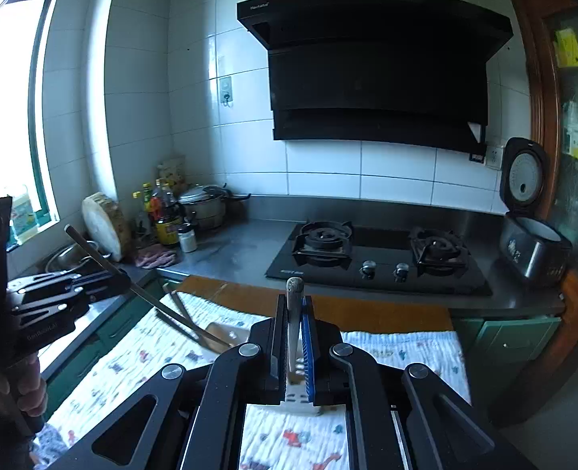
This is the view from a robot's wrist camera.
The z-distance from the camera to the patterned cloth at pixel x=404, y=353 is 43 cm.
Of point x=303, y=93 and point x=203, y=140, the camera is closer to point x=303, y=93.
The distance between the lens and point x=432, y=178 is 91 cm.
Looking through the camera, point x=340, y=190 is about 107 cm away.
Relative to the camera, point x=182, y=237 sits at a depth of 92 cm.
